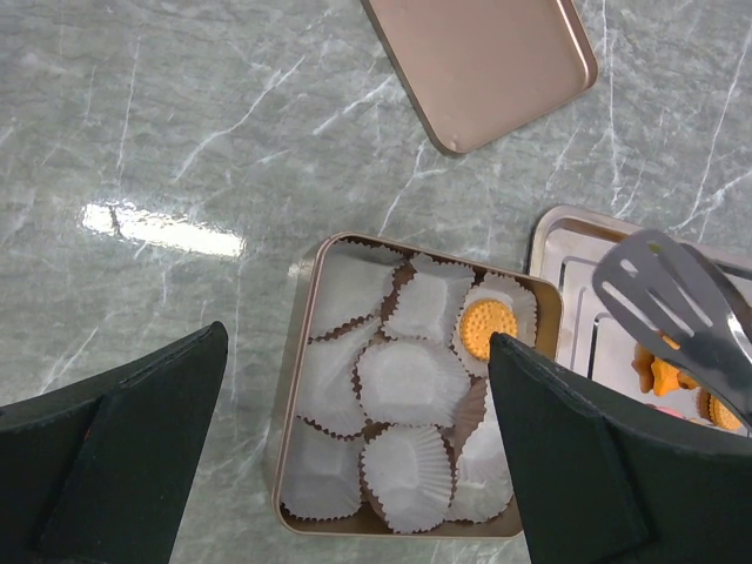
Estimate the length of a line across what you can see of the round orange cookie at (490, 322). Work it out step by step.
Real span ≈ 4.8 cm
Edge pixels: (464, 344), (509, 307)
Span in pixels = √((509 - 464)² + (344 - 307)²) = 58 px
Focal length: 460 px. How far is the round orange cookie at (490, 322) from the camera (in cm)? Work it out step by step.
Depth = focal length · real span / span in pixels = 460 · 4.8 / 58 = 38.1 cm
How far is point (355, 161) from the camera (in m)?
0.35
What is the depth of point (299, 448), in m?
0.32
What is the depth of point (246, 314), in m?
0.32
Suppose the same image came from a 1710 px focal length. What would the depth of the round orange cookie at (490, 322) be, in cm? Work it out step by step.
Depth = focal length · real span / span in pixels = 1710 · 4.8 / 58 = 141.5 cm
